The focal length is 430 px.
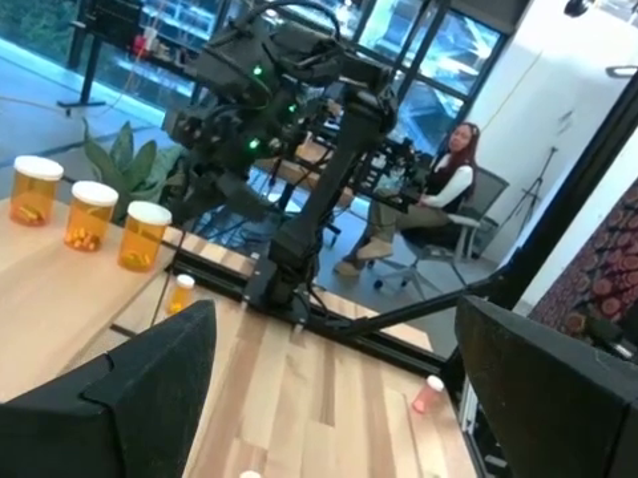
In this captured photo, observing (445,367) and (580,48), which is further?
(580,48)

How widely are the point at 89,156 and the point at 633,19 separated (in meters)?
5.500

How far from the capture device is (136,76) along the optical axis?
4400 mm

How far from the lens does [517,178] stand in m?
4.697

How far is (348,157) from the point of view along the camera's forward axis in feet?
2.310

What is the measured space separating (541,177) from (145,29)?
4.379 meters

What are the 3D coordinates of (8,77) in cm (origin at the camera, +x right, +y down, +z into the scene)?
(-302.5, -157.4, 401.0)

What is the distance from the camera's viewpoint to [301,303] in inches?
32.26

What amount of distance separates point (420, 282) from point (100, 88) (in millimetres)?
3801

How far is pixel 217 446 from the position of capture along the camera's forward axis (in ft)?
1.599

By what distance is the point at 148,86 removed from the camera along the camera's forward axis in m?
4.439

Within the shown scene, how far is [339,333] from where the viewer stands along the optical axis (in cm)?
80.5

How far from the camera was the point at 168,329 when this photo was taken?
0.084 meters

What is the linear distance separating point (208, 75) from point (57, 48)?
17.036ft

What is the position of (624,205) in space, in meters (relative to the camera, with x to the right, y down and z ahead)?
(2.287, -0.254, 3.334)

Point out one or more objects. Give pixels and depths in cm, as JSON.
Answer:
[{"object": "person", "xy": [452, 158], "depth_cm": 342.0}]

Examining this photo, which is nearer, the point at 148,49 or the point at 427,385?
the point at 427,385
